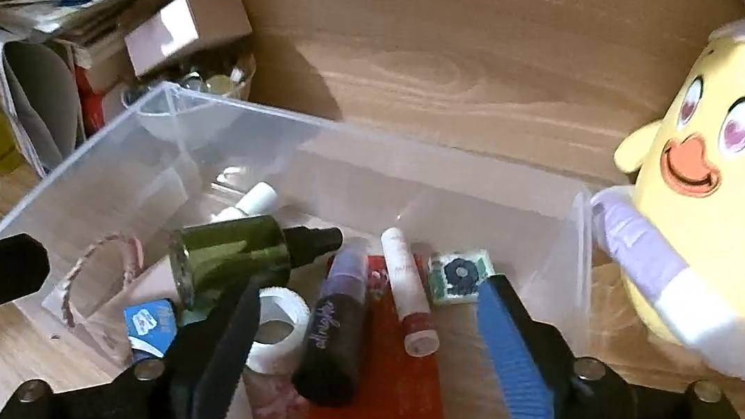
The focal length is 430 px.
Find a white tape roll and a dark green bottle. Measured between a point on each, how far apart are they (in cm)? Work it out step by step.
White tape roll: pixel (278, 355), depth ~ 17.4 cm
Dark green bottle: pixel (212, 257), depth ~ 18.8 cm
Offset across the image ~ 5.2 cm
Depth offset = 18.8 - 17.4 = 1.4 cm
Straight-line distance = sqrt(offset across the image**2 + depth offset**2) = sqrt(5.2**2 + 1.4**2) = 5.4 cm
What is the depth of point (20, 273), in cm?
9.5
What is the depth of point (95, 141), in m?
0.205
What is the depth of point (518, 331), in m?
0.088
